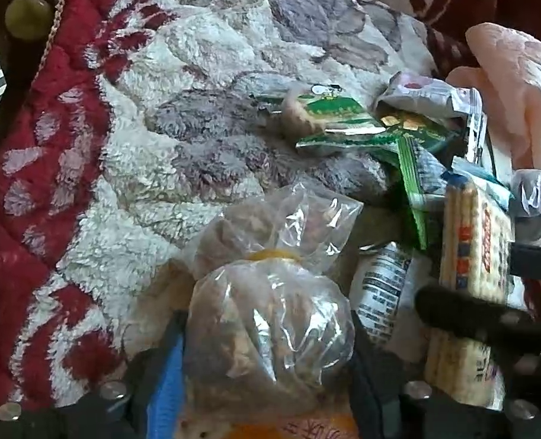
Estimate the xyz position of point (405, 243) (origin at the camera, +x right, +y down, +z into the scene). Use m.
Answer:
(0.069, 0.012, 0.178)

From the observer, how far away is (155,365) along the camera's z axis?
0.286 feet

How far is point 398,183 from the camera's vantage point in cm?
20.5

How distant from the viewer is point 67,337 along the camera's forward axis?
14.0cm

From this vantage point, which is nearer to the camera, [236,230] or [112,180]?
[236,230]

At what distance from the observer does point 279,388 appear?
9.4 cm

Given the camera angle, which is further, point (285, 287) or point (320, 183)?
point (320, 183)

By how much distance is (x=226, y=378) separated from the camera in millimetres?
95

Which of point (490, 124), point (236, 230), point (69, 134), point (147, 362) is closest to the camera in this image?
point (147, 362)

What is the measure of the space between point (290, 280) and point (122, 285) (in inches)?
3.46

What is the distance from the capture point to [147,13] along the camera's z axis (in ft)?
0.83

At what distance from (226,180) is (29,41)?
1.512ft

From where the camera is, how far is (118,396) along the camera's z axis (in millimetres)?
72

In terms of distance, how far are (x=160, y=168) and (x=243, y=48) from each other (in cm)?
13.2

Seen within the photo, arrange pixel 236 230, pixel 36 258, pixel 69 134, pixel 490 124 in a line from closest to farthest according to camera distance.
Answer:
pixel 236 230
pixel 36 258
pixel 69 134
pixel 490 124

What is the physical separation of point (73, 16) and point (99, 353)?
0.871ft

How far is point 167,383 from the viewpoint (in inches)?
3.30

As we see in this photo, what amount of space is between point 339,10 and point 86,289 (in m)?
0.33

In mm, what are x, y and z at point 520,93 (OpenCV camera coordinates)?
(209, -106, 239)

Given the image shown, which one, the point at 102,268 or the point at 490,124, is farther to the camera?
the point at 490,124

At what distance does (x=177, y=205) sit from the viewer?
17.2 cm

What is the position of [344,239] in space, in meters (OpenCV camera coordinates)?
(0.030, 0.008, 0.144)
